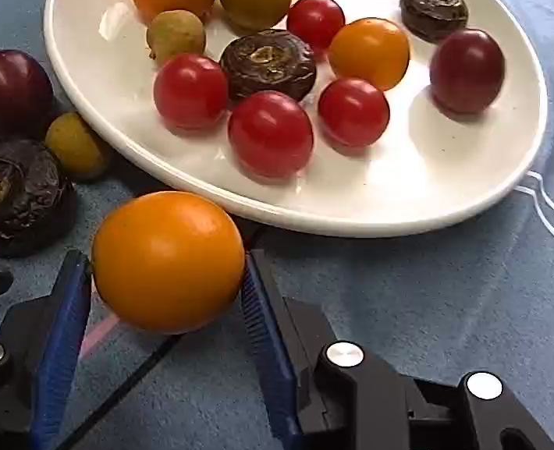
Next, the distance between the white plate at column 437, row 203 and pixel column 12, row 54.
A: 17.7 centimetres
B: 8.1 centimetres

A

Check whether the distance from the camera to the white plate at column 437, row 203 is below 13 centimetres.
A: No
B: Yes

A

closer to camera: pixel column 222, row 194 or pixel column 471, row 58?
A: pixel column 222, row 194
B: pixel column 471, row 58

A

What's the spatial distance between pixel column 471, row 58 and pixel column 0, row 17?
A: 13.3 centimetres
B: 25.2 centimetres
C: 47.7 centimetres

B

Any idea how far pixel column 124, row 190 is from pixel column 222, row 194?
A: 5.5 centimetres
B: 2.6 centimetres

A

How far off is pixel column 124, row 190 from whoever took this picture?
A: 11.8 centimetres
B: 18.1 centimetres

B

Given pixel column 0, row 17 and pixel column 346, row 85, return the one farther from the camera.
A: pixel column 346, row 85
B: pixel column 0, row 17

B

